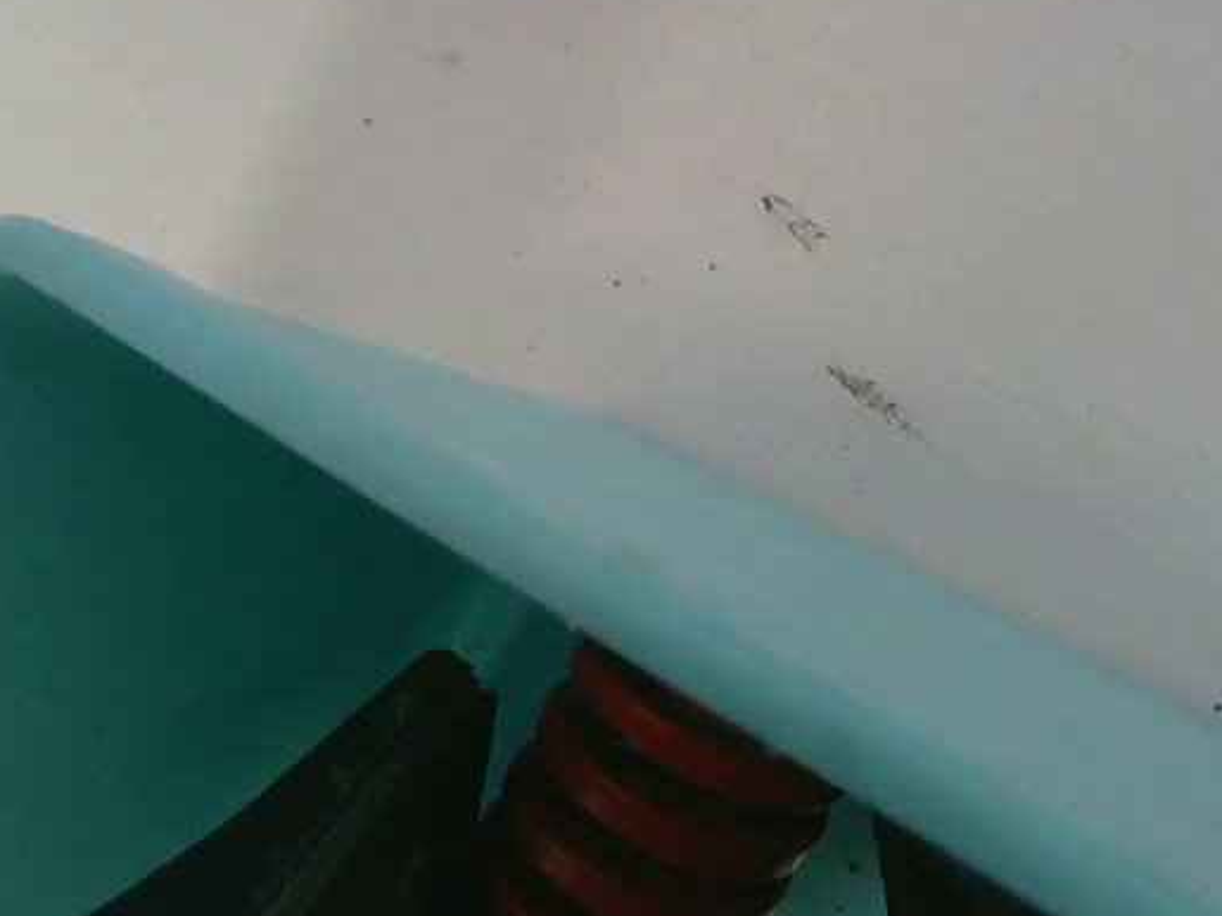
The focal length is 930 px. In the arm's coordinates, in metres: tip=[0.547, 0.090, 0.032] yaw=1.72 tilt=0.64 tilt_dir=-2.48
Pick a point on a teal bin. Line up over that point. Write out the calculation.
Teal bin: pixel (119, 485)
Going straight down, the gripper lands at: (668, 707)
Error right in the picture: about -0.032 m
Error up in the picture: about 0.023 m
Picture right, in the arm's axes = (cos(yaw), sin(yaw)) = (cos(1.72), sin(1.72)) = (-0.149, 0.989)
Picture up, in the arm's axes = (-sin(yaw), cos(yaw)) = (-0.989, -0.149)
Move = error right * picture right + error up * picture up = -0.032 * (-0.149, 0.989) + 0.023 * (-0.989, -0.149) = (-0.018, -0.035) m
New position = tip + move = (0.547, 0.090) + (-0.018, -0.035) = (0.529, 0.055) m
Length of the move = sqrt((-0.018)^2 + (-0.035)^2) = 0.039 m
Lined up before the move (within 0.02 m)? 0.039 >= 0.02, so no
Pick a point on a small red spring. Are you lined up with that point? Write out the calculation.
Small red spring: pixel (651, 829)
Going straight down, the gripper lands at: (668, 707)
Error right in the picture: about 0.005 m
Error up in the picture: about -0.006 m
Picture right, in the arm's axes = (cos(yaw), sin(yaw)) = (cos(1.72), sin(1.72)) = (-0.149, 0.989)
Picture up, in the arm's axes = (-sin(yaw), cos(yaw)) = (-0.989, -0.149)
Move = error right * picture right + error up * picture up = 0.005 * (-0.149, 0.989) + (-0.006) * (-0.989, -0.149) = (0.005, 0.006) m
New position = tip + move = (0.547, 0.090) + (0.005, 0.006) = (0.552, 0.096) m
Length of the move = sqrt(0.005^2 + 0.006^2) = 0.008 m
Lined up (within 0.02 m)? 0.008 < 0.02, so yes
